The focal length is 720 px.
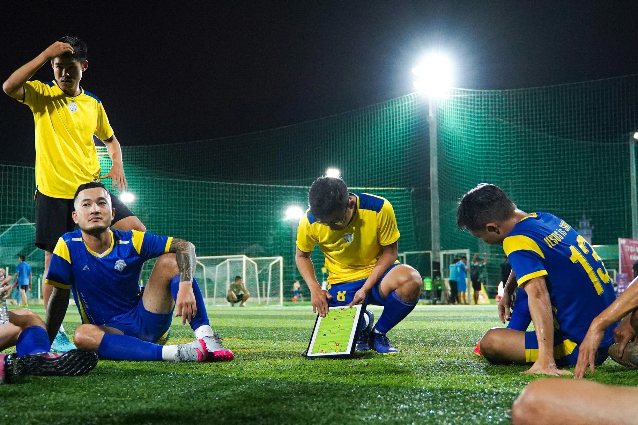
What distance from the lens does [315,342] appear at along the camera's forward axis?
17.0 ft

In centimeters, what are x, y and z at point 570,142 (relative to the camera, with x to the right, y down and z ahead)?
(802, -222, 2353)

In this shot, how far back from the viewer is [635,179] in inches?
914

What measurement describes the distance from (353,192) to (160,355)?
7.28 ft

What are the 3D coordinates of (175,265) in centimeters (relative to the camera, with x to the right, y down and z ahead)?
(-100, 37, 495)

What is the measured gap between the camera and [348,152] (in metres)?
22.6

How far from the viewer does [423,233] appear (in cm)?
2756

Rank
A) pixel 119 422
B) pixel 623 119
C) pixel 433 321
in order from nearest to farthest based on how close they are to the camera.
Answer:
pixel 119 422 < pixel 433 321 < pixel 623 119

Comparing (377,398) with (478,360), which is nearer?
(377,398)

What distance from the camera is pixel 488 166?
74.1 feet

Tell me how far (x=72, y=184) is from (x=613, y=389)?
441 centimetres

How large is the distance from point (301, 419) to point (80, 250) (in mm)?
2919

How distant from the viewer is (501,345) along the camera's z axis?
15.0ft

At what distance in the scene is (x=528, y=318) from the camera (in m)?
4.75

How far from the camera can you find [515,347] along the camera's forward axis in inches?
179

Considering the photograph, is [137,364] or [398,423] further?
[137,364]

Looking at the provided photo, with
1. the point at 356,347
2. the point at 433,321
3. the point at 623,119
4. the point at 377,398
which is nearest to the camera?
the point at 377,398

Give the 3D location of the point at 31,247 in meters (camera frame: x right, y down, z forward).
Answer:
(-9.32, 1.13, 22.71)

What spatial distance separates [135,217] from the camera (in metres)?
5.10

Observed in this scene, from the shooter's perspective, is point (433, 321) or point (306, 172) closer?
point (433, 321)

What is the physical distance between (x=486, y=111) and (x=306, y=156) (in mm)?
5801

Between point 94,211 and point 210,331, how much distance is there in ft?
3.83

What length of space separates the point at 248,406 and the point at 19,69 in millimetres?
3378
